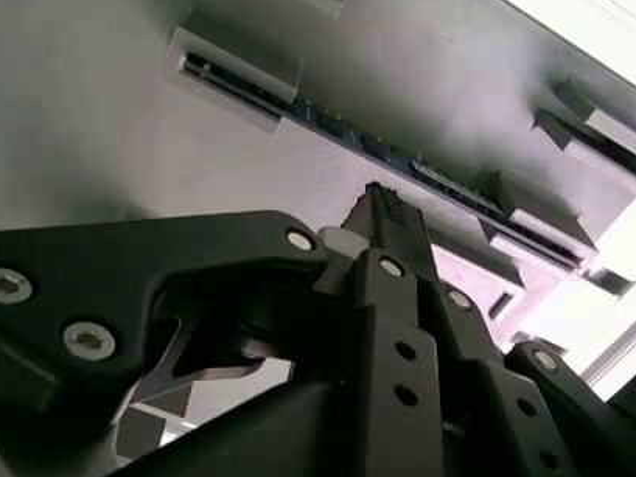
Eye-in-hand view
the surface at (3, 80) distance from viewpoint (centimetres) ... 19.4
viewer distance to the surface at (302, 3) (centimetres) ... 18.1
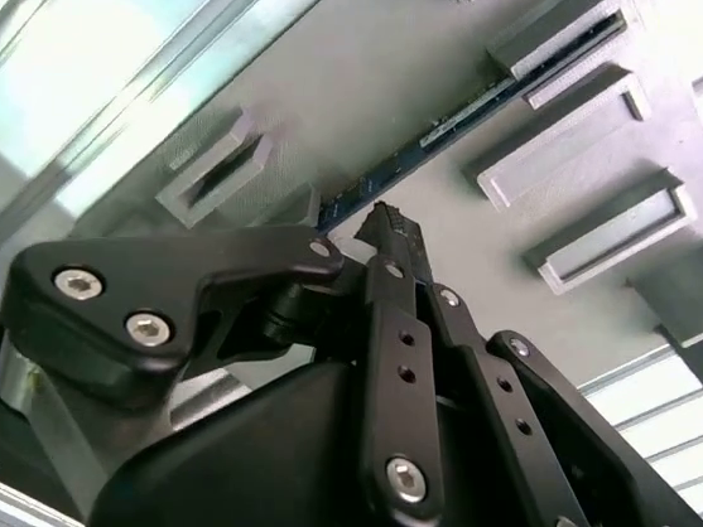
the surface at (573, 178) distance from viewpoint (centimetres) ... 18.6
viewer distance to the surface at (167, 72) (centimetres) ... 17.0
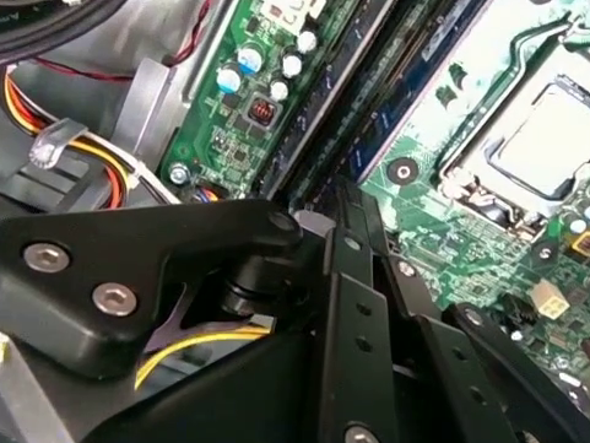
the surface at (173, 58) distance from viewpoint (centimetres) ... 17.6
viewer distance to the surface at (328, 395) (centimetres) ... 6.9
